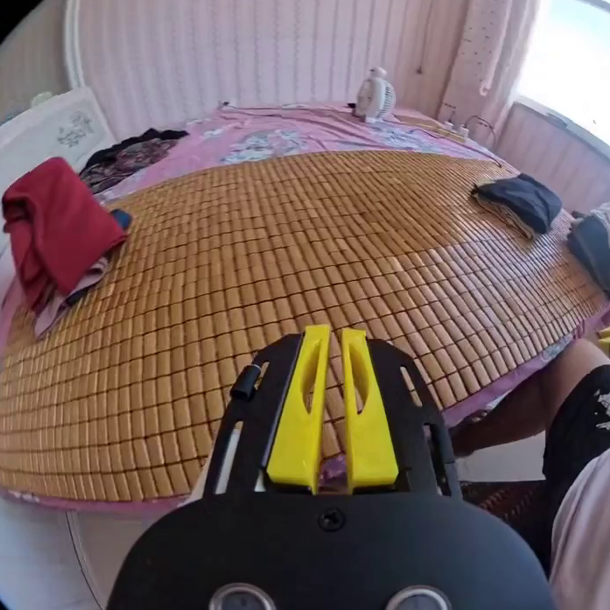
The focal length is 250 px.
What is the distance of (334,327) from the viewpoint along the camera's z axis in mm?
318

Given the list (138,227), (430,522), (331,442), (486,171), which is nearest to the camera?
(430,522)

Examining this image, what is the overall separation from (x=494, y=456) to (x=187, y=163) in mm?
1461

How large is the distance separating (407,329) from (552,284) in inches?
16.66

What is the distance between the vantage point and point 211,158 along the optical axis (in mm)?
725

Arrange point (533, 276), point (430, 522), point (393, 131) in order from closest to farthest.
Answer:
point (430, 522), point (533, 276), point (393, 131)

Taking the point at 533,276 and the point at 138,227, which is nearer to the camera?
the point at 533,276

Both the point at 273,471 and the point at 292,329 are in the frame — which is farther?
the point at 292,329

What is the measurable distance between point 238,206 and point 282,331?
1.078 feet

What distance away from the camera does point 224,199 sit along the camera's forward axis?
1.734 ft

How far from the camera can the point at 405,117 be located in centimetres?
114.6

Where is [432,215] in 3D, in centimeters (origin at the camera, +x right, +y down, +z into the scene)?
(28.2, -20.9, 49.1)

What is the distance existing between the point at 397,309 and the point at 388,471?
301 mm

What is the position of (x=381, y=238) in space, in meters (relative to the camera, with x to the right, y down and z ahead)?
(0.139, -0.126, 0.436)

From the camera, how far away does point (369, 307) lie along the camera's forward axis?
1.100 ft

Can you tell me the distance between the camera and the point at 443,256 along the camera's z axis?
405 mm

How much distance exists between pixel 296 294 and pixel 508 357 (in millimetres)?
333

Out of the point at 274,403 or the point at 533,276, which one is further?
the point at 533,276

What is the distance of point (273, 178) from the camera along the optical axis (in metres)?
0.59

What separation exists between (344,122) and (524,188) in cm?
82.3

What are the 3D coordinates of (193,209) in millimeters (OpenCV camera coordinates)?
(-254, -215, 513)

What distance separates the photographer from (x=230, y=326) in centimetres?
32.4

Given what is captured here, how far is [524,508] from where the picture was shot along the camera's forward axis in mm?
186
